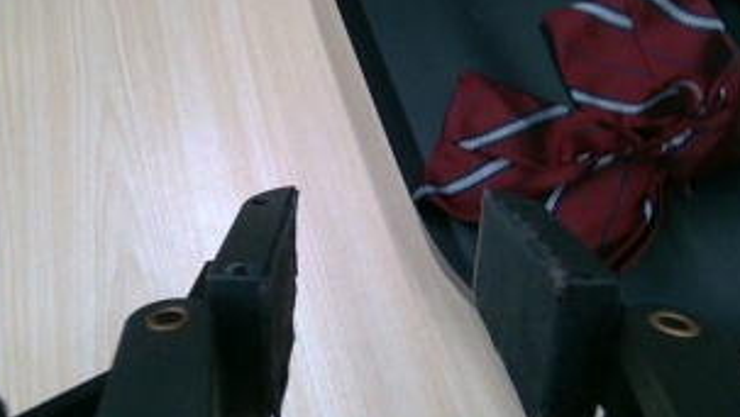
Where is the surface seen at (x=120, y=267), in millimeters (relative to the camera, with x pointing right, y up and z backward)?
(-112, -26, -231)

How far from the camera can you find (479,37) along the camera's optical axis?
239 mm

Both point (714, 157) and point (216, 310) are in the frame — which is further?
point (714, 157)

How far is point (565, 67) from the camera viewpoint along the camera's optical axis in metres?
0.22

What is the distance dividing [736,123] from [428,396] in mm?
128

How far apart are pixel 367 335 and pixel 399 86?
4.31 inches

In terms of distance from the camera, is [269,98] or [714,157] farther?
[269,98]

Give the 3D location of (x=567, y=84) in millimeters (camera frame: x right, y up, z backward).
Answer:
(81, 52, -223)

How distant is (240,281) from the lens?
0.228 feet

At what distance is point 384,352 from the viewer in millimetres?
203

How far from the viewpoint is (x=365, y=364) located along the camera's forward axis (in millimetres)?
202

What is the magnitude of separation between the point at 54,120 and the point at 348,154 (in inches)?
6.30

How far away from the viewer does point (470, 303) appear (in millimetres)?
204

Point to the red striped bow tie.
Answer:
(604, 130)

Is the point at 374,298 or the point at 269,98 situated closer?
the point at 374,298

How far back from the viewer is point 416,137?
229 mm

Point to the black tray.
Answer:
(443, 20)

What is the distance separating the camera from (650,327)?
0.07 m
